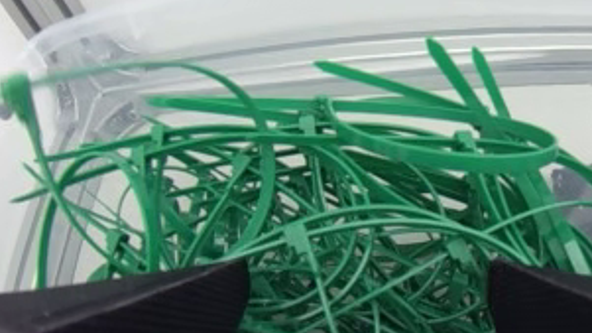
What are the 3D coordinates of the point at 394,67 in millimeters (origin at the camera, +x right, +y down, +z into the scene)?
(71, -72, 313)

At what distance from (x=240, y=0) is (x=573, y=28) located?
0.27 m

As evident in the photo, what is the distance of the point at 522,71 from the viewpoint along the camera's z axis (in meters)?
0.30

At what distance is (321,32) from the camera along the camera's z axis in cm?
33.9

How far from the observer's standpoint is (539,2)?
11.34 inches

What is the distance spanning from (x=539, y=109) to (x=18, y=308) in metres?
0.33

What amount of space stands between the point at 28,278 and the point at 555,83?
1.430 ft

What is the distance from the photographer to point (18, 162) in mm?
317

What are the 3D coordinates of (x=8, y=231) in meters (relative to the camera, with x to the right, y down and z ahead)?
(-0.232, 0.052, 0.301)

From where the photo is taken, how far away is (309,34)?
342mm

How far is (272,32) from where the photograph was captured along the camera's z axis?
1.107 feet

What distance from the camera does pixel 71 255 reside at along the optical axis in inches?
12.71

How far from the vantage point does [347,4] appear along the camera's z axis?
32.6 centimetres

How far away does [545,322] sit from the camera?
0.07m

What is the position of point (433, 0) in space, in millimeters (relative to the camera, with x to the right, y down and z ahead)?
(101, -125, 308)
